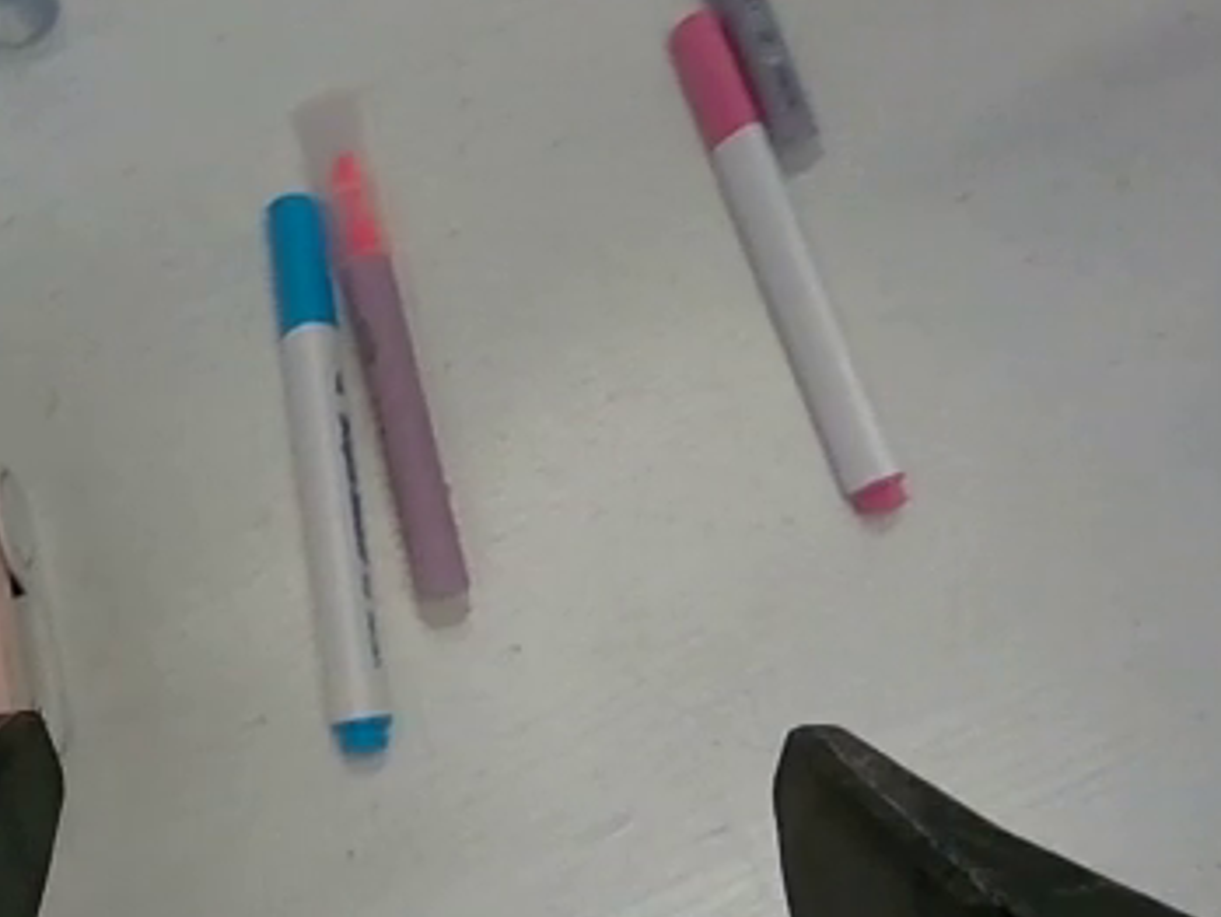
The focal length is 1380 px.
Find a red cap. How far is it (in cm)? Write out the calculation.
Position in the image: (722, 103)
Edges: (688, 19), (733, 129)
Size in pixels = √((733 − 688)² + (129 − 19)²) = 119 px
Physical size ≈ 2.8 cm
Distance = focal length × physical size ÷ size in pixels = 1380 × 2.8 ÷ 119 = 32.5 cm
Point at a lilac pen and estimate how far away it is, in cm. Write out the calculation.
Position in the image: (327, 127)
Edges: (323, 100), (443, 611)
Size in pixels = √((443 − 323)² + (611 − 100)²) = 525 px
Physical size ≈ 12.0 cm
Distance = focal length × physical size ÷ size in pixels = 1380 × 12.0 ÷ 525 = 31.5 cm
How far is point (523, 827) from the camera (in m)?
0.299
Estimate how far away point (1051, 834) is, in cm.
30.8
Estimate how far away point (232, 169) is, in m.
0.310
